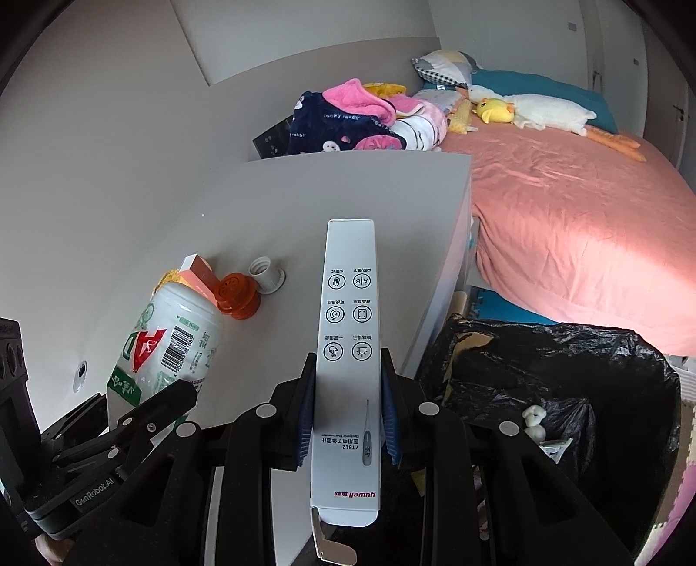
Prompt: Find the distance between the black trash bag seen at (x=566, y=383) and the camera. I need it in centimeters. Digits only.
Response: 27.7

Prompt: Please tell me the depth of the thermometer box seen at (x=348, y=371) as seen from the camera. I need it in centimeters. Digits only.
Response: 10.3

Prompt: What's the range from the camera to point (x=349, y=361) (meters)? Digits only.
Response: 0.104

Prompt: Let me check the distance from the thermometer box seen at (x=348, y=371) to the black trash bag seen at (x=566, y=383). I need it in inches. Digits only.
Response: 14.9

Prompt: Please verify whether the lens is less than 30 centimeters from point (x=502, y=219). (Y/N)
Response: N

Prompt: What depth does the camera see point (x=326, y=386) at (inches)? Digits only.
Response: 4.0

